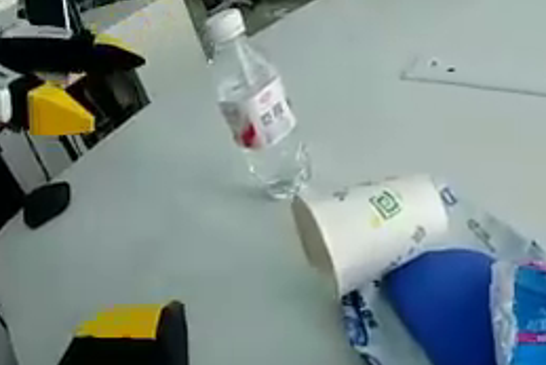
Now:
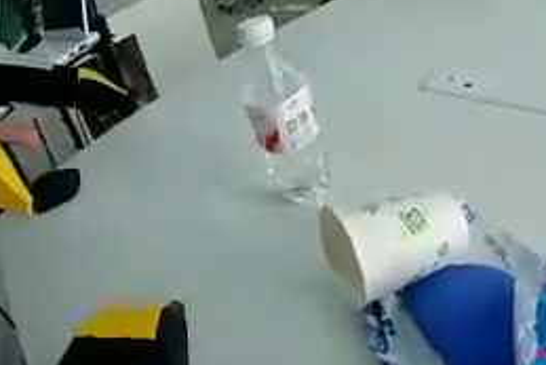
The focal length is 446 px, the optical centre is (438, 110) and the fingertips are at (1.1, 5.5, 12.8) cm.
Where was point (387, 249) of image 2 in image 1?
[359, 236]
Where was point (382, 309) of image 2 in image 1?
[361, 299]
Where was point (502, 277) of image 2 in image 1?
[483, 260]
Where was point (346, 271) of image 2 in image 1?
[319, 261]
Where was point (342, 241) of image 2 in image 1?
[312, 230]
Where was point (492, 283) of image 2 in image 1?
[473, 268]
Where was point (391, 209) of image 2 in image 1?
[361, 194]
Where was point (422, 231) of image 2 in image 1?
[395, 215]
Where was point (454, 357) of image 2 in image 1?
[435, 347]
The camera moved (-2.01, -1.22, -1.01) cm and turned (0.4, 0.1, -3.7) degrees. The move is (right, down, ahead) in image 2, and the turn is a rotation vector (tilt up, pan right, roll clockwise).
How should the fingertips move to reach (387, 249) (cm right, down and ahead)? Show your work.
In image 1: (359, 236)
Lens distortion: small
Without the rotation = (359, 236) rotated by (-0.4, -0.1, 3.7) degrees = (350, 234)
Shift in x = 350 − 387 = -37 px
Pixels from centre = 350 − 438 = -88 px
Depth = (focal length × move right − pixels from centre × move ahead) ÷ shift = (446 × (-2.01) − (-88) × (-1.01)) ÷ (-37) = (-896.46 − 88.88) ÷ (-37) = -985.34 ÷ (-37) = 26.6 cm
Right of the camera ≈ -3.1 cm
Down from the camera ≈ 8.6 cm
Offset = (right, down, depth) − fingertips = (-3.1, 8.6, 26.6) − (1.1, 5.5, 12.8) = (-4.2, 3.1, 13.8) cm
Between the fingers? no
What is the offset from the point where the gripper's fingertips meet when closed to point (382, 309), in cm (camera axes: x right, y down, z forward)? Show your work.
In image 1: (361, 299)
Lens distortion: too large to triangulate
Depth by eye ≈ 27.7 cm
Right of the camera ≈ -3.8 cm
Down from the camera ≈ 13.4 cm
Offset = (right, down, depth) − fingertips = (-3.8, 13.4, 27.7) − (1.1, 5.5, 12.8) = (-4.9, 7.9, 14.9) cm
Between the fingers? no
